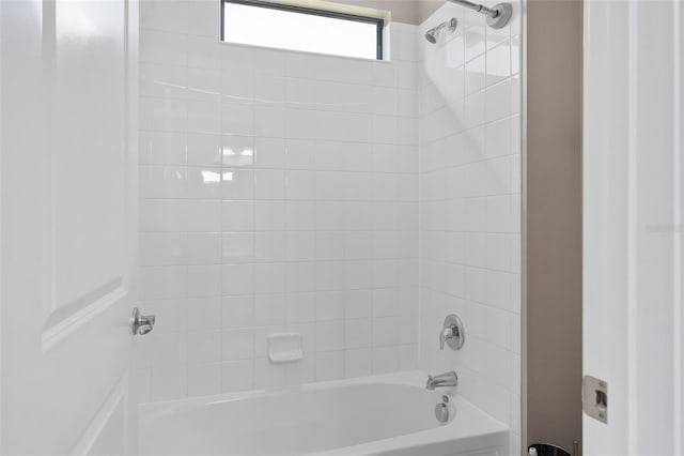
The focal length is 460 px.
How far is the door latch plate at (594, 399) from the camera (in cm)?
49.7
